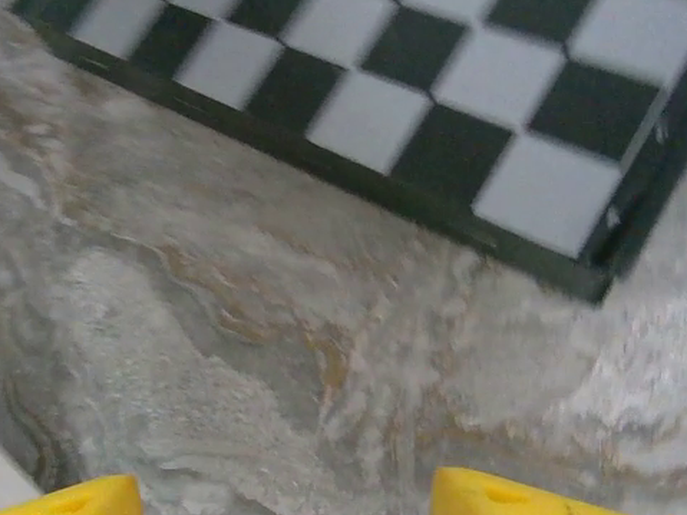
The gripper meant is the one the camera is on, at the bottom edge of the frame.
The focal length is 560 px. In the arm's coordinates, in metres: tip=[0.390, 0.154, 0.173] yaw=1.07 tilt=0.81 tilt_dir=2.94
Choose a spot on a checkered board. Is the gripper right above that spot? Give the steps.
Checkered board: at (502, 92)
Spot straight below the gripper: (398, 483)
Error right in the image ≈ 0.061 m
Error up in the image ≈ 0.153 m
Image right, in the arm's axes = (cos(yaw), sin(yaw)) = (cos(1.07), sin(1.07)) = (0.480, 0.877)
Image up, in the arm's axes = (-sin(yaw), cos(yaw)) = (-0.877, 0.480)
Move = error right × image right + error up × image up = 0.061 × (0.480, 0.877) + 0.153 × (-0.877, 0.480) = (-0.105, 0.127) m
Goal = tip + move = (0.390, 0.154) + (-0.105, 0.127) = (0.285, 0.281) m
Distance to move = √((-0.105)² + 0.127²) = 0.165 m
Lined up (within 0.02 m)? 0.165 ≥ 0.02, so no
